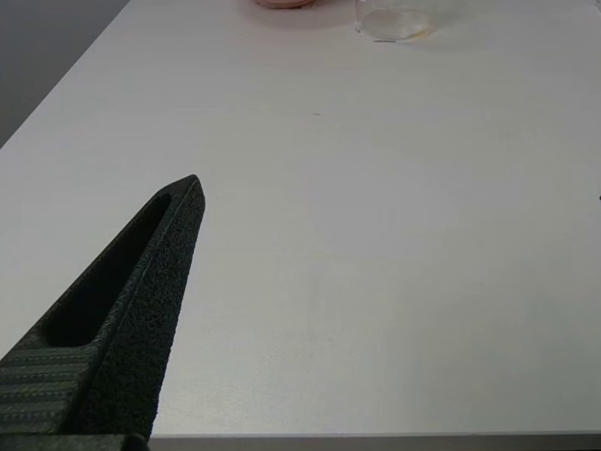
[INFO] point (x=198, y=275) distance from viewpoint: 28 cm
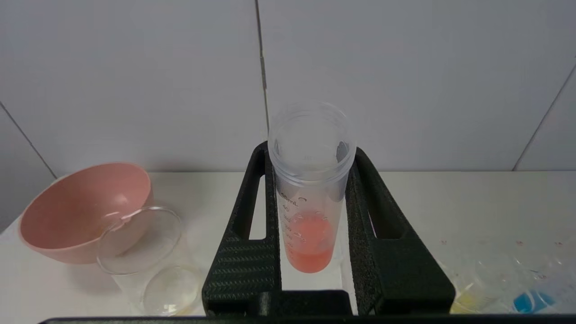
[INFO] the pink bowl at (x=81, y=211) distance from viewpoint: 41 cm
